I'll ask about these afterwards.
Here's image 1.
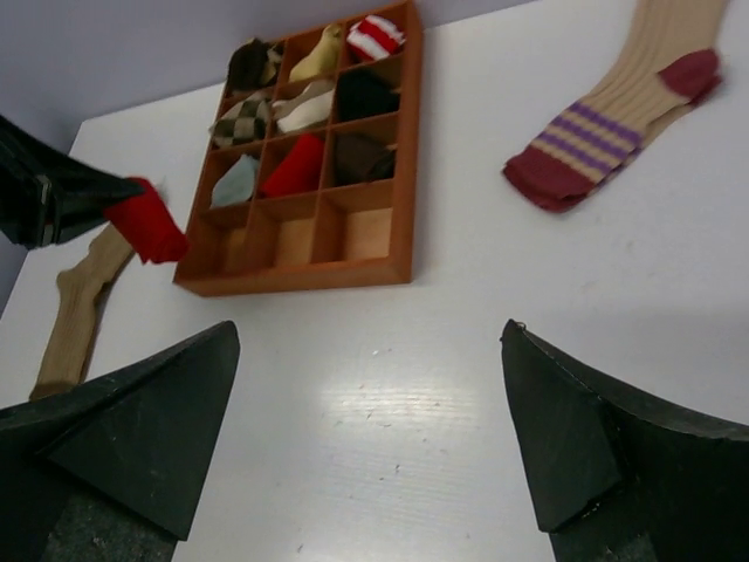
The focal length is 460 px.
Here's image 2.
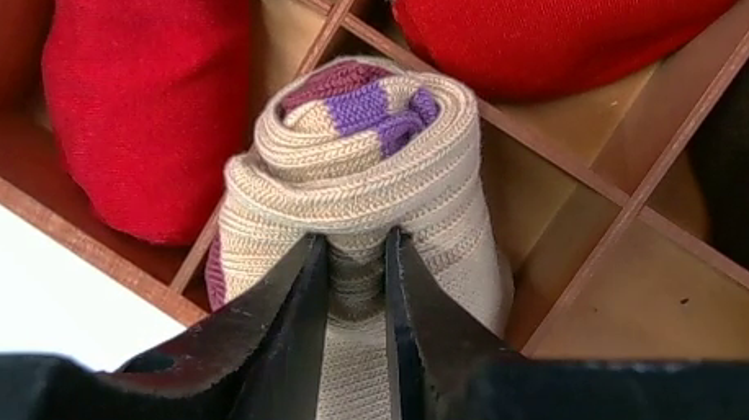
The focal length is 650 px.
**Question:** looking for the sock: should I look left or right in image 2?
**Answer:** Left.

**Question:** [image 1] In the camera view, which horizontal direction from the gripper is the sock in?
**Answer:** Left.

